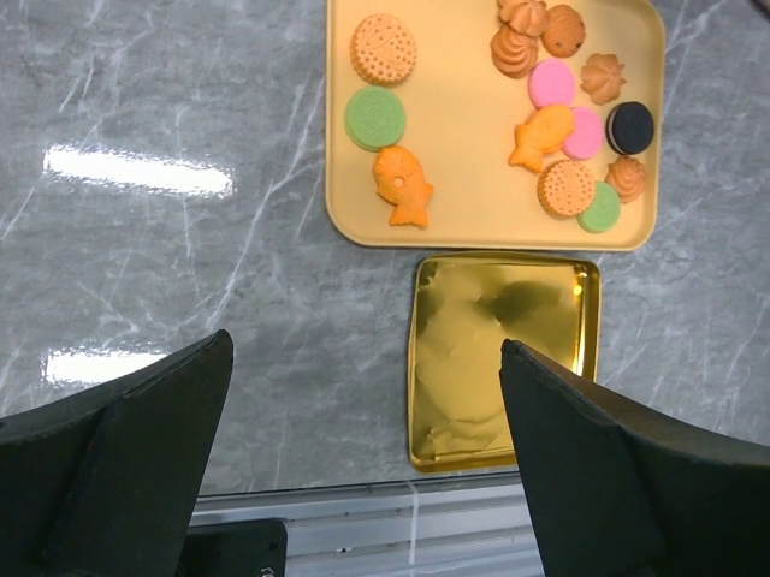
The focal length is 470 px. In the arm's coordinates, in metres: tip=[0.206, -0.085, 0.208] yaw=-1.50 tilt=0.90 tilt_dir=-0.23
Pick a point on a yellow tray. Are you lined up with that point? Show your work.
Yellow tray: pixel (463, 107)
Where the gripper would land, going straight down: (278, 304)
Offset right in the picture ≈ 0.140 m
Offset up in the picture ≈ 0.154 m
Picture right, in the arm's axes = (cos(yaw), sin(yaw)) = (cos(-1.50), sin(-1.50)) = (0.071, -0.997)
Picture up, in the arm's axes = (-sin(yaw), cos(yaw)) = (0.997, 0.071)
Move = offset right × picture right + offset up × picture up = 0.140 × (0.071, -0.997) + 0.154 × (0.997, 0.071) = (0.163, -0.129) m
New position = tip + move = (0.206, -0.085) + (0.163, -0.129) = (0.369, -0.214) m
Length of the move = √(0.163² + (-0.129)²) = 0.208 m
Lined up (within 0.02 m)? 0.208 ≥ 0.02, so no
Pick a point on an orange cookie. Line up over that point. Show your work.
Orange cookie: pixel (383, 47)
Where the gripper would land, going straight down: (278, 304)
Offset right in the picture ≈ 0.069 m
Offset up in the picture ≈ 0.184 m
Picture right, in the arm's axes = (cos(yaw), sin(yaw)) = (cos(-1.50), sin(-1.50)) = (0.071, -0.997)
Picture up, in the arm's axes = (-sin(yaw), cos(yaw)) = (0.997, 0.071)
Move = offset right × picture right + offset up × picture up = 0.069 × (0.071, -0.997) + 0.184 × (0.997, 0.071) = (0.188, -0.056) m
New position = tip + move = (0.206, -0.085) + (0.188, -0.056) = (0.394, -0.141) m
Length of the move = √(0.188² + (-0.056)²) = 0.196 m
Lined up before moving (within 0.02 m)? 0.196 ≥ 0.02, so no
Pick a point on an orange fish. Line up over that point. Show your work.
Orange fish: pixel (400, 174)
Where the gripper would land, going straight down: (278, 304)
Offset right in the picture ≈ 0.083 m
Offset up in the picture ≈ 0.094 m
Picture right, in the arm's axes = (cos(yaw), sin(yaw)) = (cos(-1.50), sin(-1.50)) = (0.071, -0.997)
Picture up, in the arm's axes = (-sin(yaw), cos(yaw)) = (0.997, 0.071)
Move = offset right × picture right + offset up × picture up = 0.083 × (0.071, -0.997) + 0.094 × (0.997, 0.071) = (0.100, -0.076) m
New position = tip + move = (0.206, -0.085) + (0.100, -0.076) = (0.306, -0.161) m
Length of the move = √(0.100² + (-0.076)²) = 0.126 m
Lined up before moving (within 0.02 m)? 0.126 ≥ 0.02, so no
